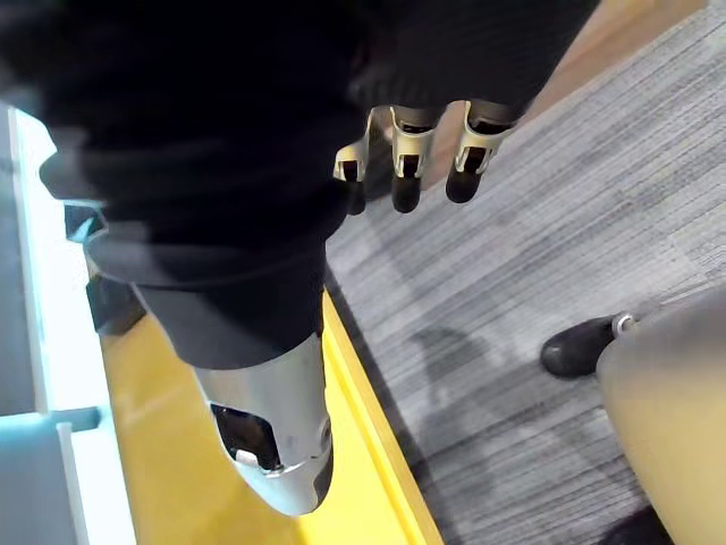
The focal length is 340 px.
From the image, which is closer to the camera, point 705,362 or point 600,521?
point 705,362

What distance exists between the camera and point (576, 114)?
59.1 cm

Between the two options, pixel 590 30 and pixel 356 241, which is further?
pixel 356 241

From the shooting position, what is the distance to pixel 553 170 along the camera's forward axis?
1.949 feet

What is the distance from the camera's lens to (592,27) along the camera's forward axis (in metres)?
0.508

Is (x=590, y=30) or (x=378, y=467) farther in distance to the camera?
(x=590, y=30)

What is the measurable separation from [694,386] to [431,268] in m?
0.547

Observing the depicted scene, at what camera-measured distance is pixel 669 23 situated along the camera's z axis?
0.540m

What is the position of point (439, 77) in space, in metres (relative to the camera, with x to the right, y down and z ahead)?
(0.017, -0.041, 0.070)

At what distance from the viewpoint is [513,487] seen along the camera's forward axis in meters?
0.544

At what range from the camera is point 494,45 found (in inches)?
2.57

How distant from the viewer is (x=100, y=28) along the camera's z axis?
35 millimetres

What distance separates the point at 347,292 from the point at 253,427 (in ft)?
2.167

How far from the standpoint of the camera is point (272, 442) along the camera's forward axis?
0.073m

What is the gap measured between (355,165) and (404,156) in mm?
28

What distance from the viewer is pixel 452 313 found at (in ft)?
2.067

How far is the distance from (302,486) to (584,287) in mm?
599

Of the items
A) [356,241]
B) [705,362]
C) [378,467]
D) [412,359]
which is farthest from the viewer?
[356,241]

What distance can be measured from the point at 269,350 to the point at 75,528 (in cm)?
98.4

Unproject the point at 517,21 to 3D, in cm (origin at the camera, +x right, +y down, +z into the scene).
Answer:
(2.9, -4.6, 6.1)

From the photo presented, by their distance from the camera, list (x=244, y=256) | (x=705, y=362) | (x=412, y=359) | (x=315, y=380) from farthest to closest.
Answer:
(x=412, y=359)
(x=705, y=362)
(x=315, y=380)
(x=244, y=256)

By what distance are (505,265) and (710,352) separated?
510 millimetres

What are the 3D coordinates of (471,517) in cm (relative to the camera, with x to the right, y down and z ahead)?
(19.2, 38.4, 56.2)
